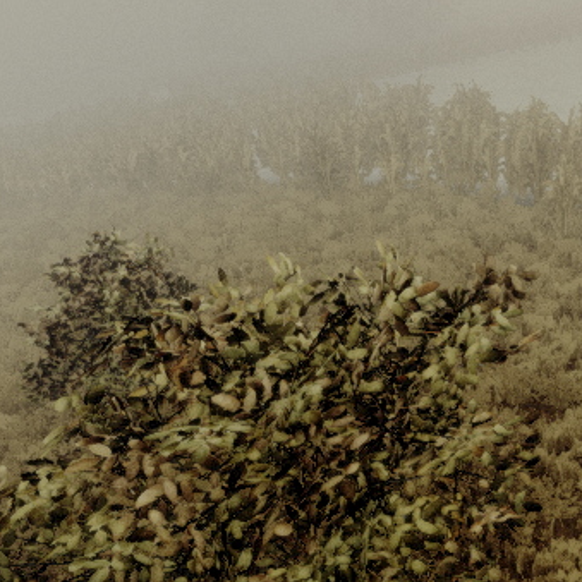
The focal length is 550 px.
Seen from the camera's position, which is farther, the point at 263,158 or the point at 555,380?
the point at 263,158

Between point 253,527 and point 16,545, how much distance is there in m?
4.17

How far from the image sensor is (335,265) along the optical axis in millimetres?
11764

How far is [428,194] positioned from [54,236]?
11.6 meters

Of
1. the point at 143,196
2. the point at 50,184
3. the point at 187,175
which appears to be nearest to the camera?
the point at 187,175

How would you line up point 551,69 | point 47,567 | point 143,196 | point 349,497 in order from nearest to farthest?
point 349,497
point 47,567
point 143,196
point 551,69

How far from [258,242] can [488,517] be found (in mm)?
10748

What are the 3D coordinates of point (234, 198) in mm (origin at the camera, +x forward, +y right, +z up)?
(18492, -1663, 2849)

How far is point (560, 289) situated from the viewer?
842cm

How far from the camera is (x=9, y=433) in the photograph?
343 inches

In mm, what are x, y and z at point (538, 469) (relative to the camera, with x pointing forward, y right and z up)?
(4177, 2052, -1480)

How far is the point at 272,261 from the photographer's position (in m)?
3.82

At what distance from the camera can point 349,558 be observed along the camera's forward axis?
10.2 ft

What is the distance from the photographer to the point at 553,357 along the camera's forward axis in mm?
7246

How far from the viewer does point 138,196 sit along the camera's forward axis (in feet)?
68.7

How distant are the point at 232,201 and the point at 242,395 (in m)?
14.8

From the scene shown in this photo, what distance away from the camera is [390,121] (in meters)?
16.8

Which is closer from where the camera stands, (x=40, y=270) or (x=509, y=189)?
(x=509, y=189)

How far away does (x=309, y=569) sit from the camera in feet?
10.7

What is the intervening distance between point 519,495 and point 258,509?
7.35ft
